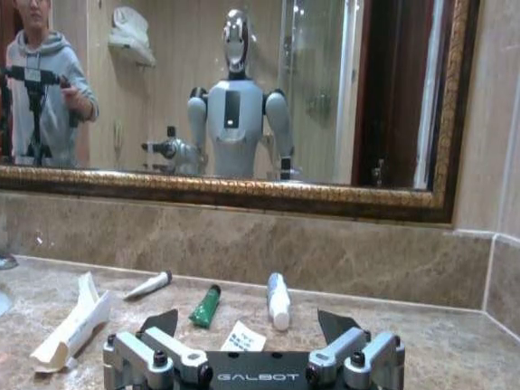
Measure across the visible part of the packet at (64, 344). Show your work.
Physical span ≈ 13.5 cm
Edge pixels: (47, 373), (97, 292)
Span in the image = sqrt((97 - 47)^2 + (373 - 292)^2) = 95 px
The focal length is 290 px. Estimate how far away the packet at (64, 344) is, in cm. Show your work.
Distance from the camera = focal length * physical span / span in the image = 290 * 13.5 / 95 = 41.2 cm
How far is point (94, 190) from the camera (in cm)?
70.7
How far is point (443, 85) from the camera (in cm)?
54.2
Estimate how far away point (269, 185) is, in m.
0.619
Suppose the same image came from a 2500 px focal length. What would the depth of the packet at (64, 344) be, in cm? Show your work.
Distance from the camera = focal length * physical span / span in the image = 2500 * 13.5 / 95 = 355.3 cm
